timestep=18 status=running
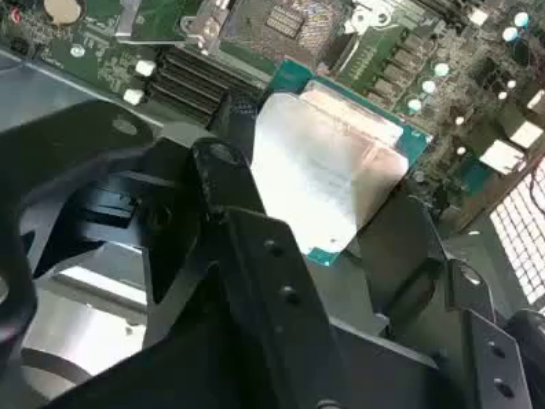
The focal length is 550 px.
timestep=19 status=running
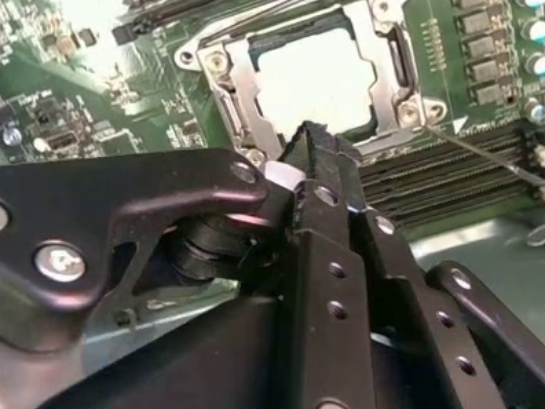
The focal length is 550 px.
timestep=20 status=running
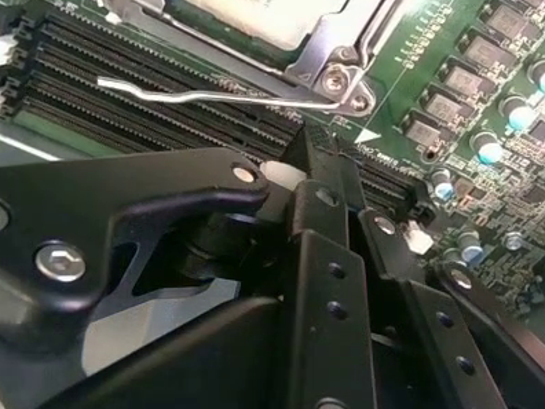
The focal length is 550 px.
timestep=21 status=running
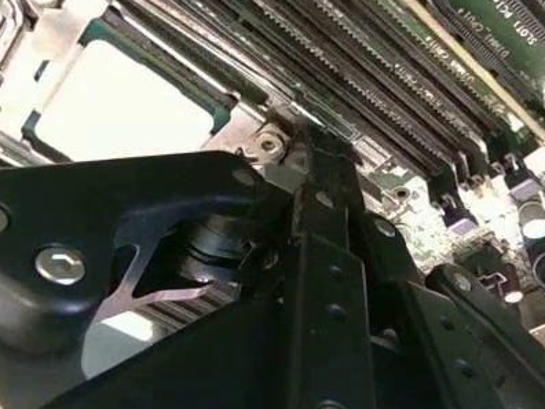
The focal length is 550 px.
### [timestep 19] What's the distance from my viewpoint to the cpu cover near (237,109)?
23.1 centimeters.

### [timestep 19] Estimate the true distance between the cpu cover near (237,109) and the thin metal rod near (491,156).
11.6 centimeters.

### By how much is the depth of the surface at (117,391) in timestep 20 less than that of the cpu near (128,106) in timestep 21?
8.5 centimeters.

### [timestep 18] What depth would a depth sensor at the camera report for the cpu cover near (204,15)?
30.0 centimeters.

